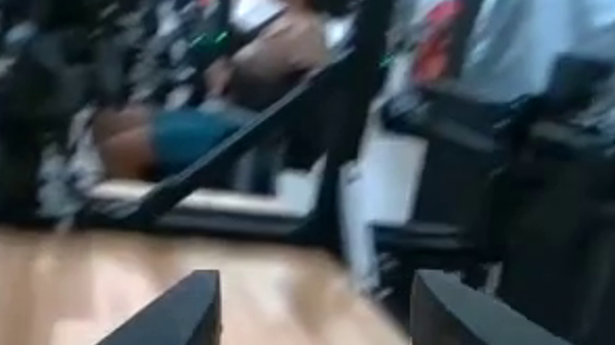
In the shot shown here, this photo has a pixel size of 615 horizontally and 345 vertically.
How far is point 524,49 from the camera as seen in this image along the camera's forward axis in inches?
95.55

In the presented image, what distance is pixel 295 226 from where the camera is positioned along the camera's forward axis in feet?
2.741

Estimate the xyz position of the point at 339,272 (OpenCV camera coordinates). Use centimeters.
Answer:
(3.5, 11.4, 77.4)

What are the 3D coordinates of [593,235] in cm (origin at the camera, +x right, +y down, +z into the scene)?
(32.7, 7.3, 79.8)

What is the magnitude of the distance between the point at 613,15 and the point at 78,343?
2.128 meters

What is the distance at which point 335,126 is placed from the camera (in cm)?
80.4

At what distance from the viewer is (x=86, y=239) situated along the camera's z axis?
2.323ft

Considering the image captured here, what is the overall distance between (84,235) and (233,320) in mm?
222

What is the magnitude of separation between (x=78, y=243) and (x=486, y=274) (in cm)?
51.9

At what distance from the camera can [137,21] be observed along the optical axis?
1.955 feet

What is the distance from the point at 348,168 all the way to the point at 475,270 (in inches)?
9.09

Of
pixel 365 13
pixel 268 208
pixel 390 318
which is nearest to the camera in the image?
pixel 390 318

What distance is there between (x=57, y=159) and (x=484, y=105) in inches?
20.75

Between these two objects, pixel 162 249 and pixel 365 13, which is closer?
pixel 162 249

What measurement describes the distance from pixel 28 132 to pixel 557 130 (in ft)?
1.937

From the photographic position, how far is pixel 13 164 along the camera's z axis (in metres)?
0.689

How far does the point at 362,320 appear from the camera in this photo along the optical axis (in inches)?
25.98

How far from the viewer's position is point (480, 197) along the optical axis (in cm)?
89.1

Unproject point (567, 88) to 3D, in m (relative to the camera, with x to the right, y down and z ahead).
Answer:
(0.302, -0.097, 0.811)

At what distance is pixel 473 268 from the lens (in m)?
0.892

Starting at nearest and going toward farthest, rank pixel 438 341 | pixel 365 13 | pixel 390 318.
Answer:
pixel 438 341, pixel 390 318, pixel 365 13

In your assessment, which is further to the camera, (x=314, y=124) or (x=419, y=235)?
(x=419, y=235)

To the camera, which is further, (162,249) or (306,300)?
(162,249)
